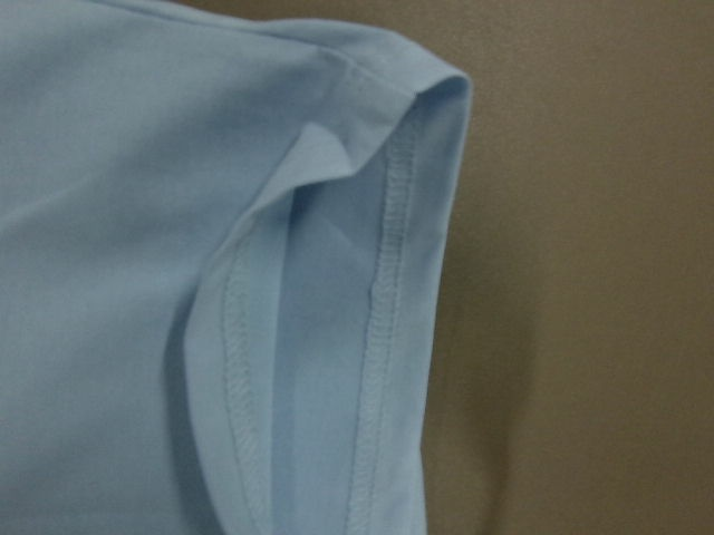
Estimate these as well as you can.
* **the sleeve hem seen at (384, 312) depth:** 160 millimeters.
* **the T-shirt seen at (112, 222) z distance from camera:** 145 millimeters.
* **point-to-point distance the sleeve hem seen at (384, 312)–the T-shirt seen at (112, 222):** 83 millimeters.
